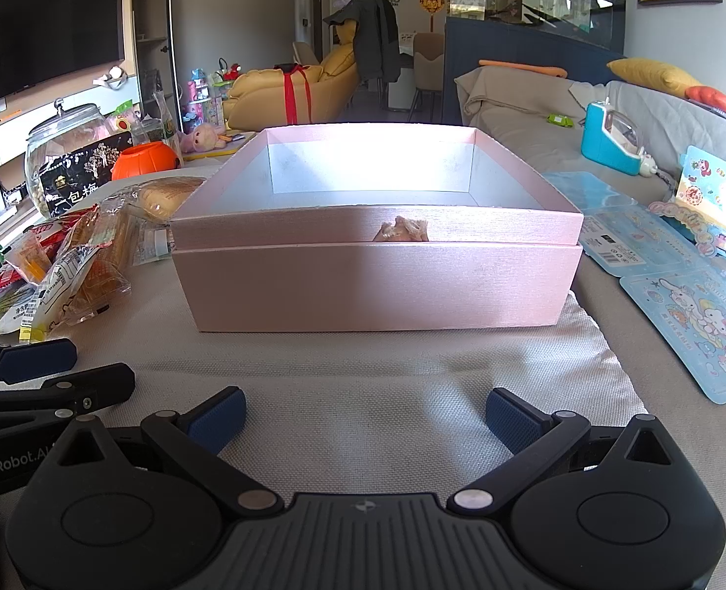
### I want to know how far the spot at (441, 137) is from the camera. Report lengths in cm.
approx. 31.3 cm

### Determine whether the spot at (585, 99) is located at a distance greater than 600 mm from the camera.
yes

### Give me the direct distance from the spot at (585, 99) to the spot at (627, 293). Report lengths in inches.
approx. 56.6 in

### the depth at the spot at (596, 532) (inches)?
approx. 1.6 in

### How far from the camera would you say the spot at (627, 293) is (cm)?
approx. 34.0 cm

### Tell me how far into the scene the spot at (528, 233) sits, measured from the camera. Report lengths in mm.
approx. 151 mm

